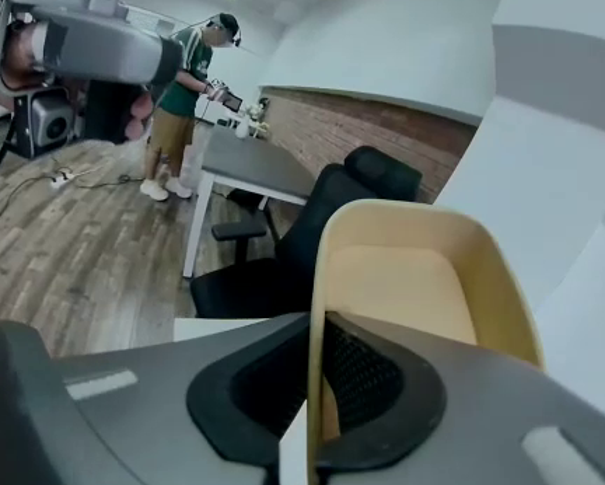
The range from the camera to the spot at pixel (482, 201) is 0.44 m.
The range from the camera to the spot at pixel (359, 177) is 0.86 m.
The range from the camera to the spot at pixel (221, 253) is 1.61 m.
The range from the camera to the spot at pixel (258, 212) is 2.35 m.
